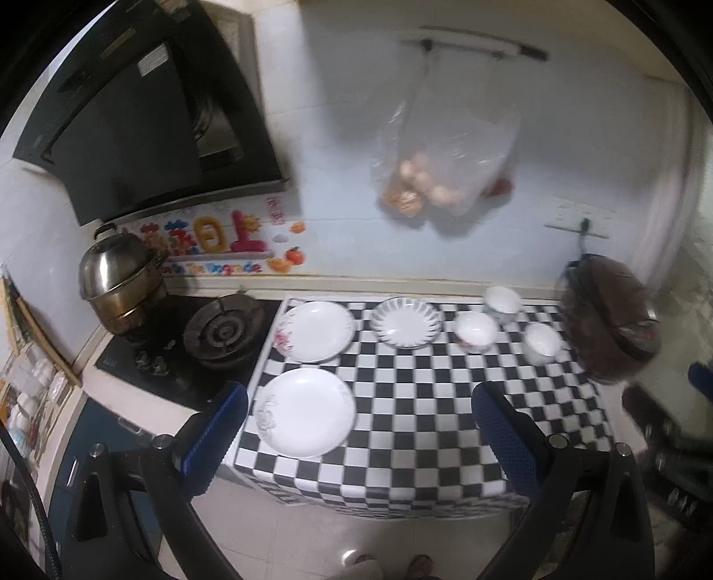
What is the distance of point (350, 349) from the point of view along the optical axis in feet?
2.107

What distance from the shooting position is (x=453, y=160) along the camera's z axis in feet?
1.553

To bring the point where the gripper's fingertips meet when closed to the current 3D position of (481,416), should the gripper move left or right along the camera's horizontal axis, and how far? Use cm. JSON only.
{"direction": "right", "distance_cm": 5.6}

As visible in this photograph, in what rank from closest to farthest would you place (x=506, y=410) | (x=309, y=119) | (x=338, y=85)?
(x=506, y=410) < (x=338, y=85) < (x=309, y=119)

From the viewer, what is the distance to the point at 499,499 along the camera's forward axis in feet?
1.260

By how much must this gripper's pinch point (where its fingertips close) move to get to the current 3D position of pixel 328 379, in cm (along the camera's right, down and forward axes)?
(-6.3, 12.8, 43.8)

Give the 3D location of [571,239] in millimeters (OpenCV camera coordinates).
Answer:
(615, -181, 593)

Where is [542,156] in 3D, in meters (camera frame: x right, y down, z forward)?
(0.440, -0.349, 0.470)

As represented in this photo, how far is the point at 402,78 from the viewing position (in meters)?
0.421

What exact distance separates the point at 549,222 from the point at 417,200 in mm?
381

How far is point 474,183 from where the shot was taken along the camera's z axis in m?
0.488

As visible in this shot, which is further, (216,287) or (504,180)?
(216,287)

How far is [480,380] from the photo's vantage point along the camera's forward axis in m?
0.545

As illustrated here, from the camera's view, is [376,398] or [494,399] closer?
[494,399]

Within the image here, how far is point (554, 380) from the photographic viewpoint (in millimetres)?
509

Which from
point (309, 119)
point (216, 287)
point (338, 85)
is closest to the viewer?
point (338, 85)

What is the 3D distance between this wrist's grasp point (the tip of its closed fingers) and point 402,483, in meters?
0.393

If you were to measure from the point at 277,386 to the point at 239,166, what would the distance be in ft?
1.614

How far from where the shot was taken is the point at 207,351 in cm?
61.5

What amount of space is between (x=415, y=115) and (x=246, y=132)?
33.7 centimetres

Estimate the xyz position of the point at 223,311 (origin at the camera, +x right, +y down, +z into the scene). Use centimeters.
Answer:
(-39.6, 2.5, 73.1)

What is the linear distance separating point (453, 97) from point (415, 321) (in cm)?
54.5

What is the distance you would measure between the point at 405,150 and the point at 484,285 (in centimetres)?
45.3

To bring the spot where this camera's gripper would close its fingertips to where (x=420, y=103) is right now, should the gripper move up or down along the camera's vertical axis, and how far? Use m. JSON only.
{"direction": "up", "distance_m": 0.430}

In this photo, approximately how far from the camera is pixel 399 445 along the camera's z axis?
453 millimetres

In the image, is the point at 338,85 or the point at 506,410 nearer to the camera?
the point at 506,410
